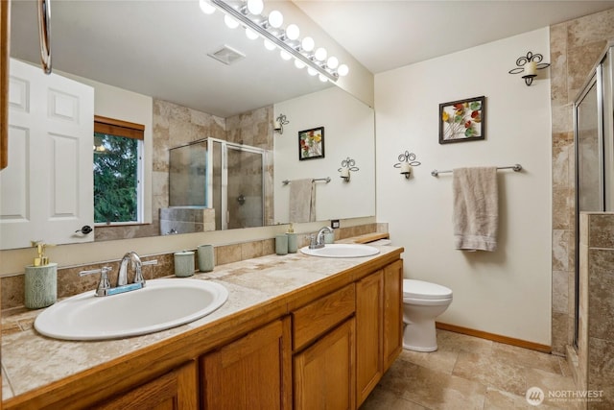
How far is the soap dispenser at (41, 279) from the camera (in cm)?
77.6
